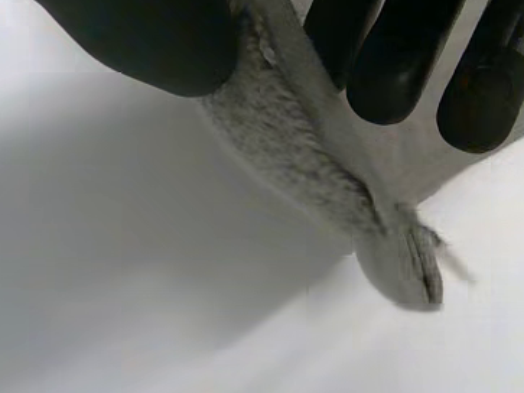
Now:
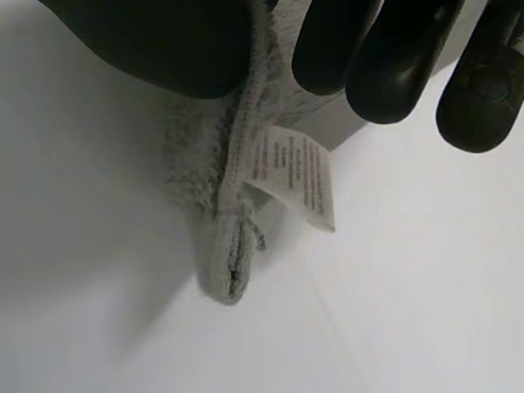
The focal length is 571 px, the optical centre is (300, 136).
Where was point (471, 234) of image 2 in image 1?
[517, 247]
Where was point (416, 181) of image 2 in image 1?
[469, 202]
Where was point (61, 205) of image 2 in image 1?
[201, 221]
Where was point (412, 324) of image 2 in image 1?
[446, 315]
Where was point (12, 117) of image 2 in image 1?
[175, 166]
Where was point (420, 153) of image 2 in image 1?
[477, 178]
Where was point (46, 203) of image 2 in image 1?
[193, 219]
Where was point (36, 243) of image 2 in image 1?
[186, 243]
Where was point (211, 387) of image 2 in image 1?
[285, 341]
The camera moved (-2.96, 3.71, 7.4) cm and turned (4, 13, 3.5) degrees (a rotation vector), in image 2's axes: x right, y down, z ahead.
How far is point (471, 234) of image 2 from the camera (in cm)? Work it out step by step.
In image 1: (517, 247)
Lens distortion: small
Without the rotation = (517, 247) rotated by (-4, -13, -3.5) degrees = (388, 272)
Shift in x = 388 − 471 = -83 px
Pixels from centre = 388 − 300 = 88 px
Depth = (focal length × move right − pixels from centre × move ahead) / shift = (571 × (-2.96) − 88 × 7.4) / (-83) = (-1690.16 − 651.2) / (-83) = -2341.36 / (-83) = 28.2 cm
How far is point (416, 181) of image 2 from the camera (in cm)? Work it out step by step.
In image 1: (469, 202)
Lens distortion: small
Without the rotation = (469, 202) rotated by (-4, -13, -3.5) degrees = (341, 233)
Shift in x = 341 − 416 = -75 px
Pixels from centre = 341 − 300 = 41 px
Depth = (focal length × move right − pixels from centre × move ahead) / shift = (571 × (-2.96) − 41 × 7.4) / (-75) = (-1690.16 − 303.4) / (-75) = -1993.56 / (-75) = 26.6 cm
